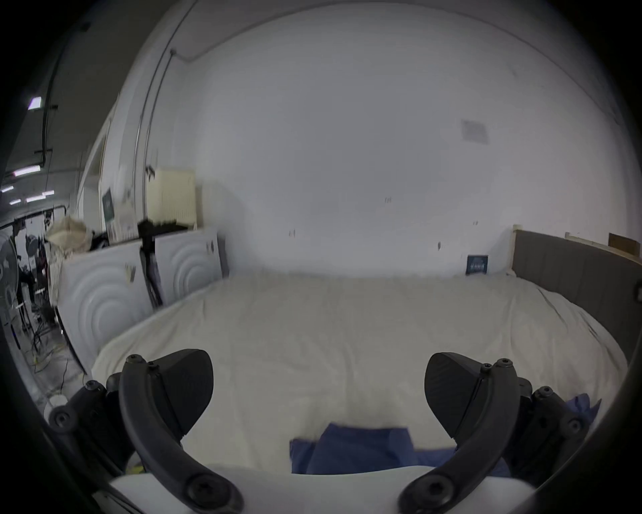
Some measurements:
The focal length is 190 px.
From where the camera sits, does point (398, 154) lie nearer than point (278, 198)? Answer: yep
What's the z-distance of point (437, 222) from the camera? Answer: 103.4 cm
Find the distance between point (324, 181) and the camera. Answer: 115.9 cm
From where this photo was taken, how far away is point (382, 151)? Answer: 102.5 cm
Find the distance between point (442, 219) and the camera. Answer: 102.0 cm
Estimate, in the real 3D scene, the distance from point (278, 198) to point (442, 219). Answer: 110.0 cm
